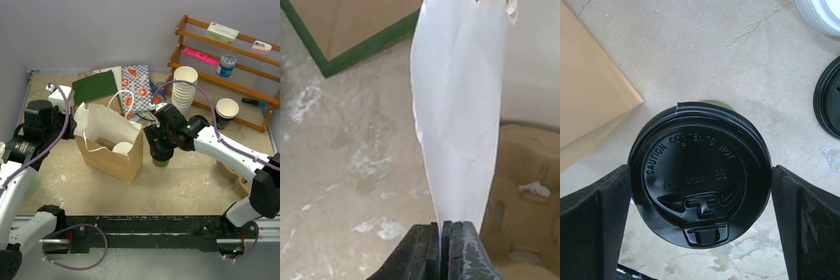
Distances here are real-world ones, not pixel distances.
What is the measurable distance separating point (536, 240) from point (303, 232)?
0.529ft

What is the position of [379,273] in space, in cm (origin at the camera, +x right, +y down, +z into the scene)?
(-0.7, 2.5, 10.5)

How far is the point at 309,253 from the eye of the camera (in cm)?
39.3

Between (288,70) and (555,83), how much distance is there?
8.74 inches

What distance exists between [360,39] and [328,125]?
0.066 metres

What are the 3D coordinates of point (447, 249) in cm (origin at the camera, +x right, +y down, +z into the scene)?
(0.6, 2.4, 12.0)

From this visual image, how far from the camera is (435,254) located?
116 millimetres

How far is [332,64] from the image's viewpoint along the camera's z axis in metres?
0.408

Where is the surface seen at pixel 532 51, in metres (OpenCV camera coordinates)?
(0.049, -0.038, 0.235)

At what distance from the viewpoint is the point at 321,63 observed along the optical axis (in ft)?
1.338

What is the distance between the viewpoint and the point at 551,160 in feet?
1.050

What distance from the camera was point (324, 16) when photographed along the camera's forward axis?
0.400 meters

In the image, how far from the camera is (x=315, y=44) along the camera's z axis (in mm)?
405

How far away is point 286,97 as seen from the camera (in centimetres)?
41.3

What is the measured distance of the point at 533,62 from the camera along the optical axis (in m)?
0.247
